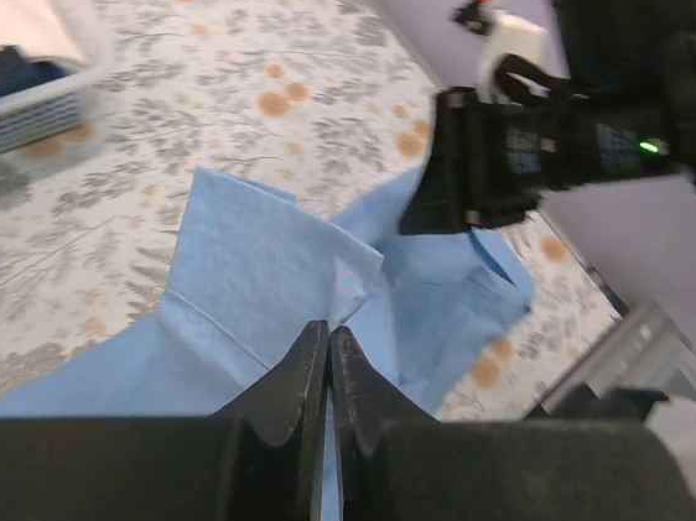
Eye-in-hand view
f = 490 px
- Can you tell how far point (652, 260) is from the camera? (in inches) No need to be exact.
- about 26 inches
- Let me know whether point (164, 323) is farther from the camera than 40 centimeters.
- no
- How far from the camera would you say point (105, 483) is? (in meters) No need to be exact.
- about 0.03 meters
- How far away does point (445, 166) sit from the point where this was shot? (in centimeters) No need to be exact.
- about 35 centimeters
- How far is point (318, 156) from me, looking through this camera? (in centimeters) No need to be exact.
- about 59 centimeters
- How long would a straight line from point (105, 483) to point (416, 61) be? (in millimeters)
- about 764 millimeters
